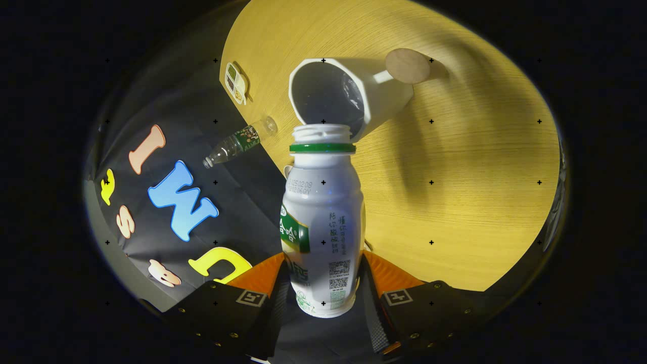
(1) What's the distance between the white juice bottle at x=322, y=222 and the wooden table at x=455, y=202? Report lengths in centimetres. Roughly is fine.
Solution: Estimated: 20 centimeters.
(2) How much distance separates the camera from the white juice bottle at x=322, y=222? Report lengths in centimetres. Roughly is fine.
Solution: The camera is 9 centimeters from the white juice bottle at x=322, y=222.
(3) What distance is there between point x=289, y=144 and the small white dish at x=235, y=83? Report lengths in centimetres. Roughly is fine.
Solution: I get 30 centimeters.
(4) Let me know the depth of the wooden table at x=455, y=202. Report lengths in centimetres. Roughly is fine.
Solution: 18 centimeters or so.
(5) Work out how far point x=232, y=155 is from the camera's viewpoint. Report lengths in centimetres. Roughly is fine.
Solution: Roughly 36 centimeters from the viewpoint.
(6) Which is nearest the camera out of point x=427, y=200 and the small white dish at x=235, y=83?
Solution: Point x=427, y=200 is closest.
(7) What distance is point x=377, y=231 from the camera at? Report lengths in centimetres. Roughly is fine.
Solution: 41 centimeters from the camera.
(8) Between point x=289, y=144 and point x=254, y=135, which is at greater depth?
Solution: Probably point x=289, y=144.
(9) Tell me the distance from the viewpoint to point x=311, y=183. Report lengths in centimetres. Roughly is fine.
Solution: Approximately 9 centimeters.
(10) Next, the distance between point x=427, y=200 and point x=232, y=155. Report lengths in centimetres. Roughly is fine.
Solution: Approximately 43 centimeters.
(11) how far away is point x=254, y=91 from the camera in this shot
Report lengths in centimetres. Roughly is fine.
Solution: About 34 centimeters.
